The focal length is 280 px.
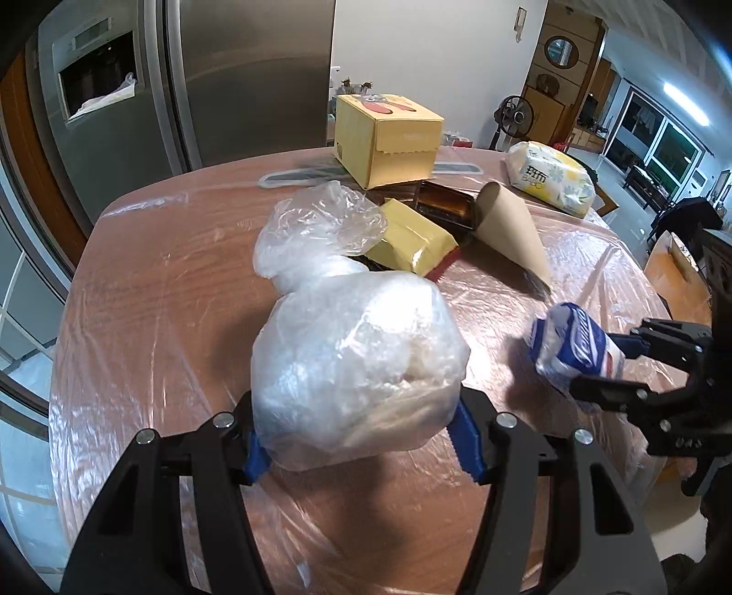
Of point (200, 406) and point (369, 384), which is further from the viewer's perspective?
point (200, 406)

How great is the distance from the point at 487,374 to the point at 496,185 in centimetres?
14.5

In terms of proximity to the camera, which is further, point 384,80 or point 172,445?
point 384,80

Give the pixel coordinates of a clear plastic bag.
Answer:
[357, 371]

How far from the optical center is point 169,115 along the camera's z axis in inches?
19.11

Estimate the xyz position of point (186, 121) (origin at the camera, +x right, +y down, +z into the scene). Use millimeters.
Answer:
(-472, -475, 529)

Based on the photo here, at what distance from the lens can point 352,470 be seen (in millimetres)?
122

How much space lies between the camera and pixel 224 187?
0.783ft

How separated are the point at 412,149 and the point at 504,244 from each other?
115mm

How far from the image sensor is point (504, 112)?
1601mm

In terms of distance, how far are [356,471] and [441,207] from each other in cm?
22.2

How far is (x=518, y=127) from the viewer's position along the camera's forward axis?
1.662 m

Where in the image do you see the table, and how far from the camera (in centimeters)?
[160,298], 16.3 centimeters

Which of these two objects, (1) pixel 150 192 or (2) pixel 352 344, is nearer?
(2) pixel 352 344

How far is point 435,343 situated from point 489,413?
0.104 ft

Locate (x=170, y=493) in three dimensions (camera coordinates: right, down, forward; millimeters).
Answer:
(-53, 53, 49)

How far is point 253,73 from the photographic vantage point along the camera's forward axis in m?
0.527

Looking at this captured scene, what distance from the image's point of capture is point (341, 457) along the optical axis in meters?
0.069

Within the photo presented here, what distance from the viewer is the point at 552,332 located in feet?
0.476
